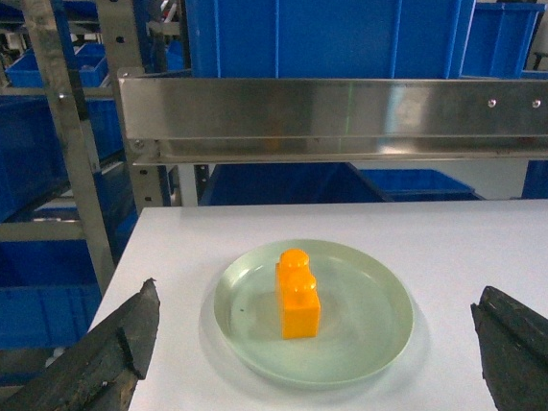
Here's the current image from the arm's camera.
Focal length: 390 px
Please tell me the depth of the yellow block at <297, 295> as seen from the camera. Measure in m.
0.316

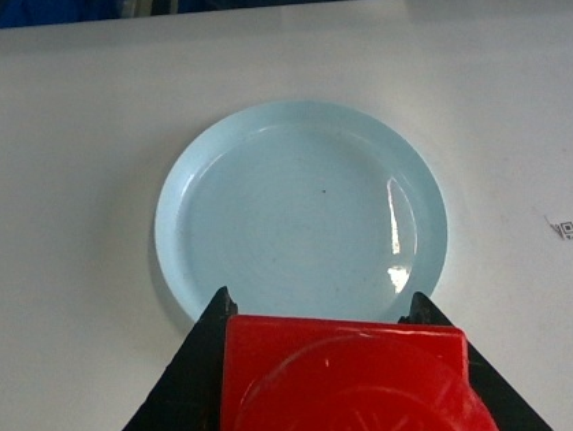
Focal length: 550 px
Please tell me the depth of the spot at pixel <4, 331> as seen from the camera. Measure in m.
0.330

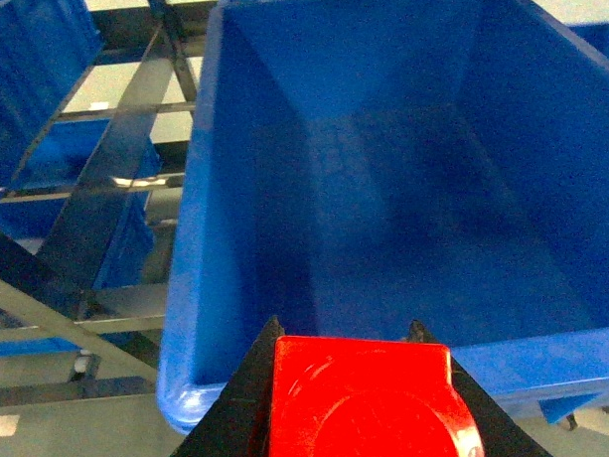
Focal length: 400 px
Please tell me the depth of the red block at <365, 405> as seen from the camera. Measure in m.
0.063

